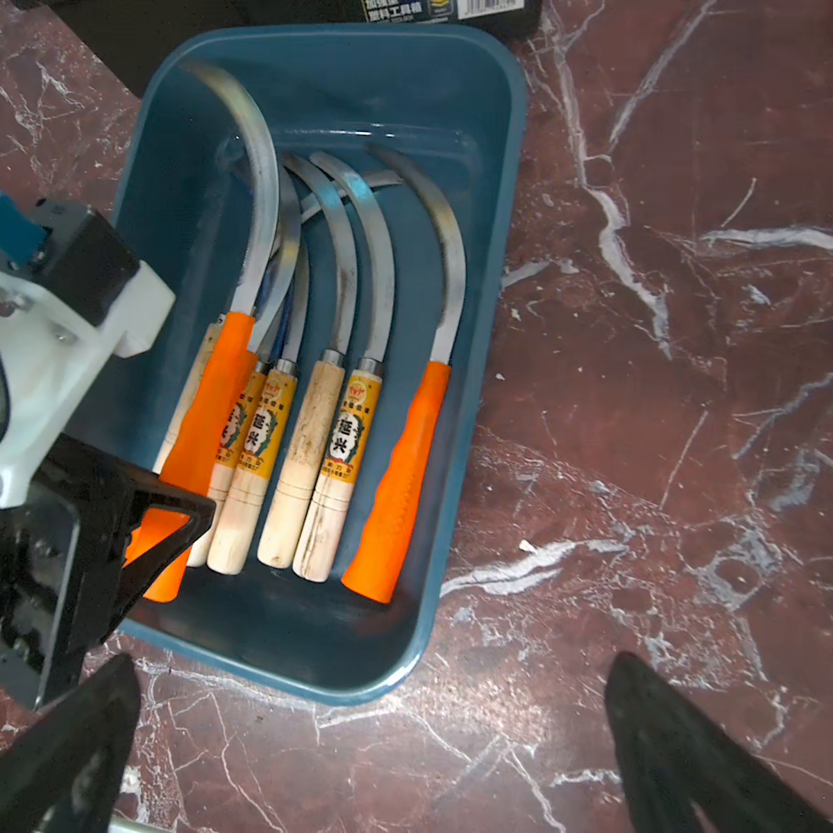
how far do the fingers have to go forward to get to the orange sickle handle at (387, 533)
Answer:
Around 0.167 meters to go.
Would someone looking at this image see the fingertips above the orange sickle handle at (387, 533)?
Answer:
No.
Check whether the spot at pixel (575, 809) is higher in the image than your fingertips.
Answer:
No.
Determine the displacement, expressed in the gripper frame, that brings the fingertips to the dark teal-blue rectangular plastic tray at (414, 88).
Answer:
About 0.027 meters to the right, 0.127 meters up and 0.299 meters forward.
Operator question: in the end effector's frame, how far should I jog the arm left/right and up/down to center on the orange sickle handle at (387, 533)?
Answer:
The sideways and vertical offset from the gripper's axis to the orange sickle handle at (387, 533) is 0.010 meters to the right and 0.106 meters down.
